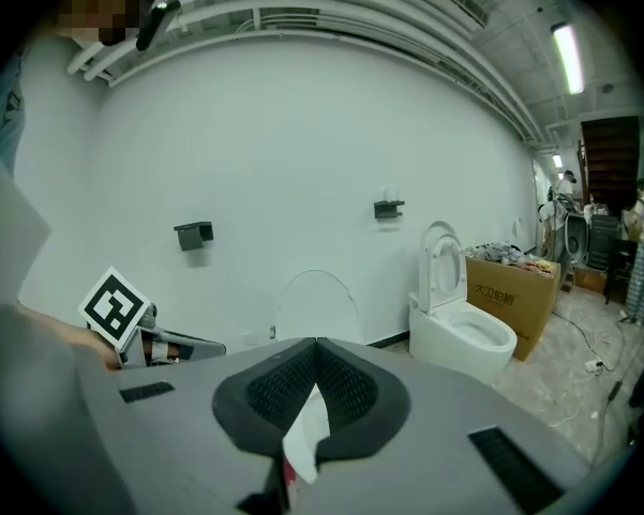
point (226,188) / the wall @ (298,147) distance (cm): 46.5
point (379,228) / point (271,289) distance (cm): 76.4
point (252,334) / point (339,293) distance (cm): 66.6
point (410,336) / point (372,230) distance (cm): 81.0
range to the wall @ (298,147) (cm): 81.5
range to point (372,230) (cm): 98.5
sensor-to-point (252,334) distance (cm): 91.9
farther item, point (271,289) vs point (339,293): point (271,289)
